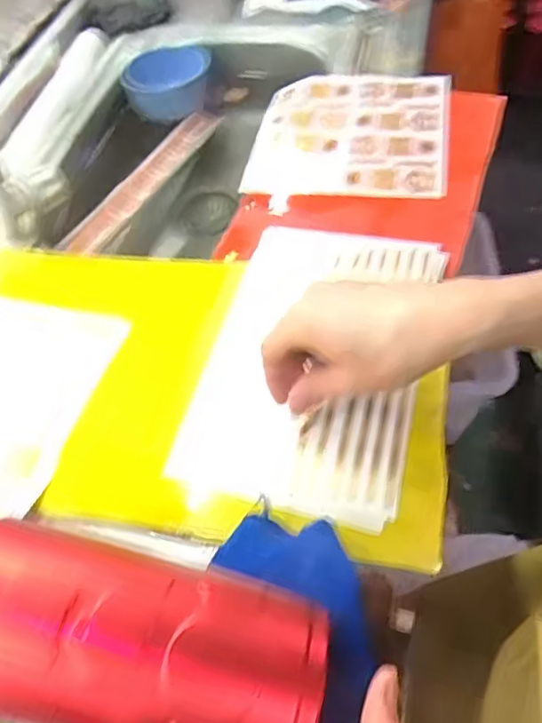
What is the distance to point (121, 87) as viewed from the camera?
74.2 cm

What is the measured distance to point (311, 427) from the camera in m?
0.412

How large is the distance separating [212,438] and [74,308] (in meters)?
0.185

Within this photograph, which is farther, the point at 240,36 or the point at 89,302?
the point at 240,36

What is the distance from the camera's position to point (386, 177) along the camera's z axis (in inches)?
21.92

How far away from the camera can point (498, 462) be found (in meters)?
1.109

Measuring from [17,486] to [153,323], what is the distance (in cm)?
16.5

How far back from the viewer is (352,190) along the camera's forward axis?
0.558 meters

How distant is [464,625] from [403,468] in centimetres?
17.0

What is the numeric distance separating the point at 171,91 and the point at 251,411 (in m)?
0.513

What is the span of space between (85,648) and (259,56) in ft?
2.484

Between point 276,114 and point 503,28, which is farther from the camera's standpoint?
point 503,28

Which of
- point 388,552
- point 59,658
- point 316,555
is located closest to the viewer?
point 59,658

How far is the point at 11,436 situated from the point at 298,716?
31.2cm

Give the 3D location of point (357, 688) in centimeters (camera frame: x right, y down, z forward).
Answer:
(4.2, 15.7, 27.5)

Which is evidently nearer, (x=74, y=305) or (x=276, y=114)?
(x=74, y=305)

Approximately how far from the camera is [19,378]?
482 mm

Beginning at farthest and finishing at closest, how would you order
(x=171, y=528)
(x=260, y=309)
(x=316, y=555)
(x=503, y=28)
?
(x=503, y=28) > (x=260, y=309) > (x=171, y=528) > (x=316, y=555)

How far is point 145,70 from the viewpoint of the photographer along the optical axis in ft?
2.453

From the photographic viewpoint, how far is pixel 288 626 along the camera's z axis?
0.867 ft

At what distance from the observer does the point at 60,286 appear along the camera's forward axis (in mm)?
518

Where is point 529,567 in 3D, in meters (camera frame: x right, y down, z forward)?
(0.204, 0.162, 0.451)

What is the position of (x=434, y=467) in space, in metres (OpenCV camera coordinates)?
(0.110, 0.072, 0.386)
